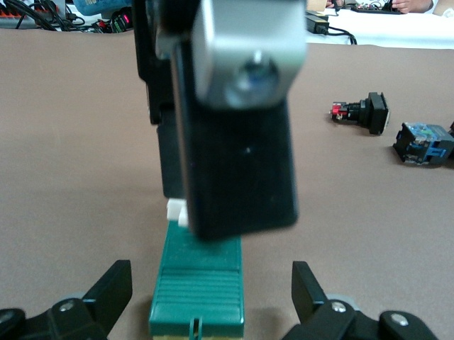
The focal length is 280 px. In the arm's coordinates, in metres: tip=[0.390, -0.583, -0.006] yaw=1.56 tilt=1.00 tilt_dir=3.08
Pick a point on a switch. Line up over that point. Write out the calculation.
Switch: at (199, 290)
Spot straight below the gripper: (211, 276)
Offset right in the image ≈ -0.006 m
Offset up in the image ≈ -0.022 m
Image right, in the arm's axes = (cos(yaw), sin(yaw)) = (cos(1.56), sin(1.56)) = (0.011, 1.000)
Image up, in the arm's axes = (-sin(yaw), cos(yaw)) = (-1.000, 0.011)
Move = offset right · image right + offset up · image up = -0.006 · (0.011, 1.000) + (-0.022) · (-1.000, 0.011) = (0.022, -0.006) m
Target = tip + move = (0.390, -0.583) + (0.022, -0.006) = (0.412, -0.589) m
Distance to move = √(0.022² + (-0.006)²) = 0.023 m
Lined up before the move (within 0.02 m)? 0.023 ≥ 0.02, so no
